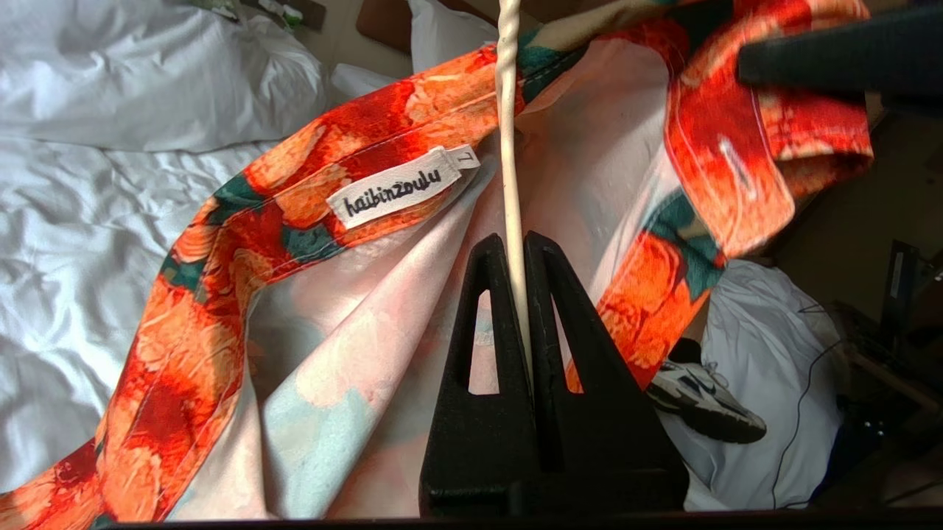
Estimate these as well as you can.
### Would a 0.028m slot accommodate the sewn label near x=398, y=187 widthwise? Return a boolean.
true

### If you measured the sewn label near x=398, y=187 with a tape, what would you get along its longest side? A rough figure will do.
2in

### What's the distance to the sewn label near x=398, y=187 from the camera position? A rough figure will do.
7in

